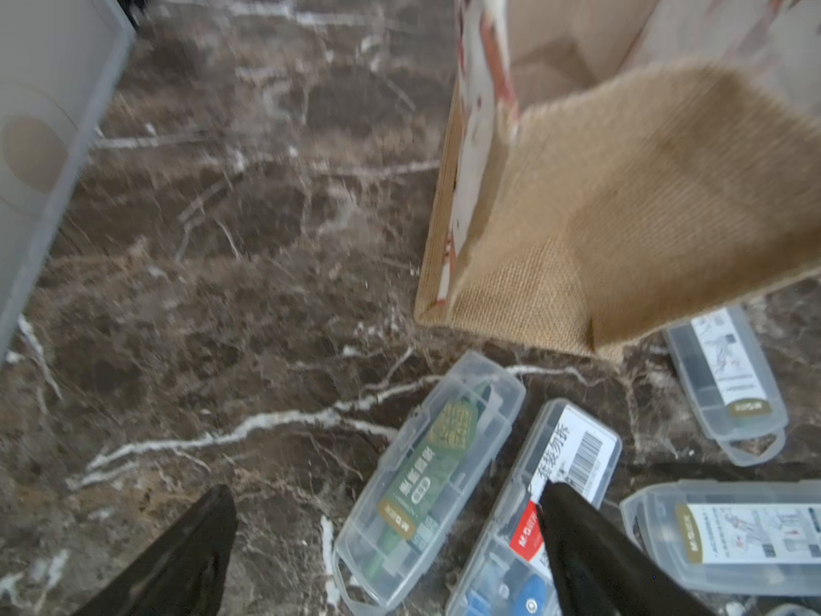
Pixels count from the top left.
You point straight at the open canvas bag at (646, 214) after moving 10.2cm right and 5.8cm up.
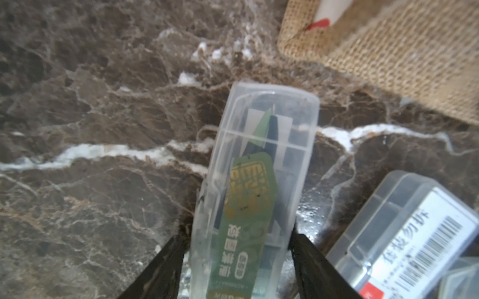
You point straight at the canvas bag at (401, 64) after moving 6.4cm right and 8.6cm up.
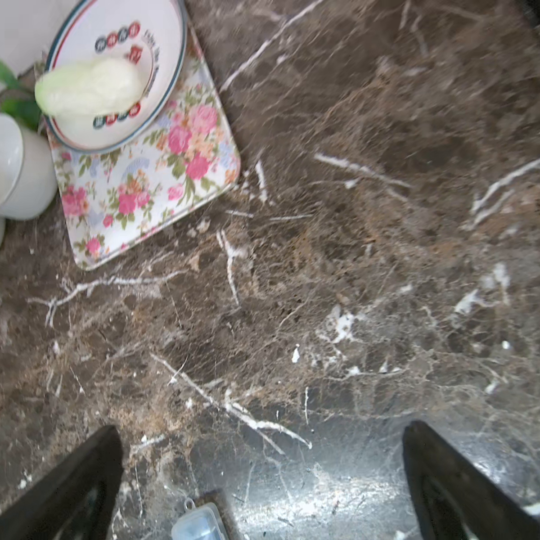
You point straight at the pale vegetable at (93, 88) after moving 17.3cm left and 10.2cm up.
